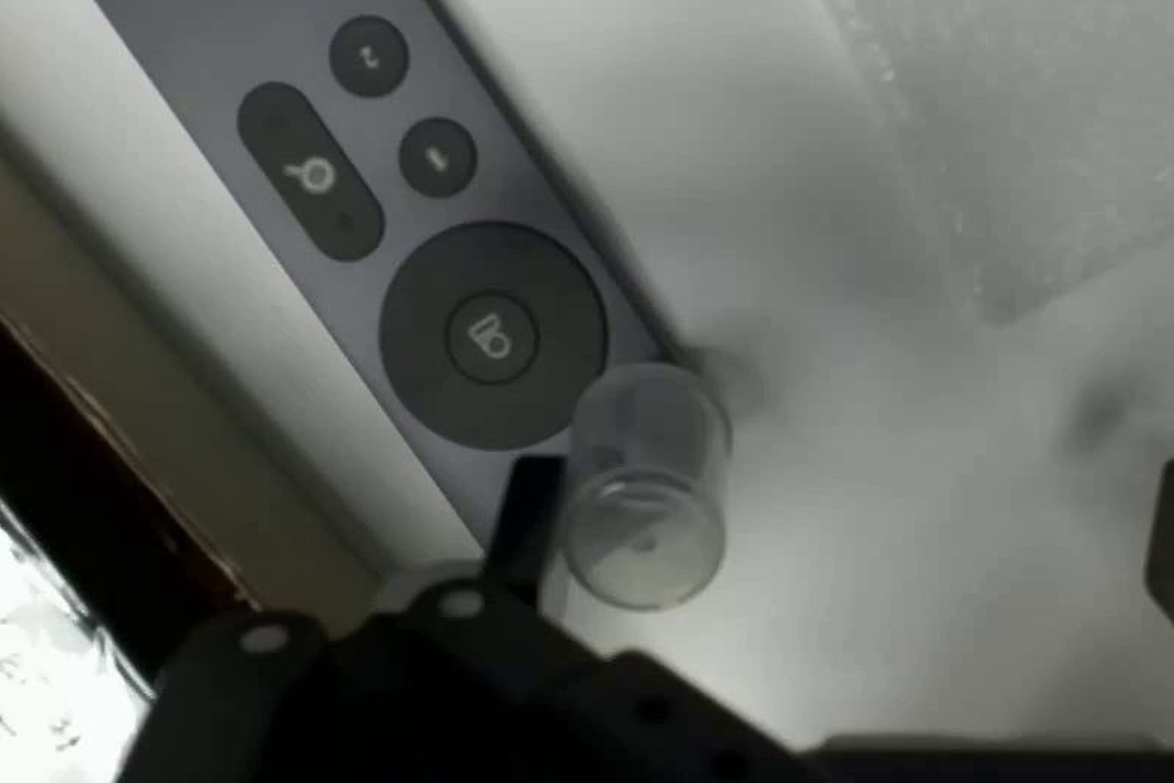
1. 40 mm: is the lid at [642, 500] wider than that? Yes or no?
No
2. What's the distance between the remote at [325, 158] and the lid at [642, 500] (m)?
About 0.083 m.
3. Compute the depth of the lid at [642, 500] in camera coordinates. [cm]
14.4 cm from the camera.
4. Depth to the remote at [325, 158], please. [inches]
The remote at [325, 158] sits about 7.1 in away.
